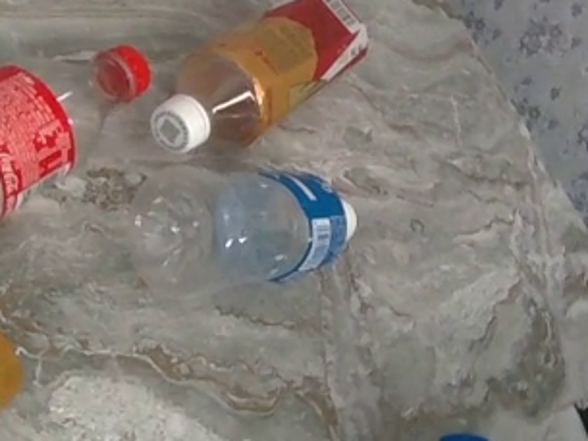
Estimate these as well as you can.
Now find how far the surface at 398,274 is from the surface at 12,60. About 28.6 centimeters
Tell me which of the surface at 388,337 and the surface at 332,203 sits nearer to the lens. The surface at 332,203
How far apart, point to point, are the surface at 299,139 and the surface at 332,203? About 11.4 centimeters
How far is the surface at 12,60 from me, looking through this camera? About 41.1 centimeters
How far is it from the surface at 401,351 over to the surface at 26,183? About 26.8 centimeters
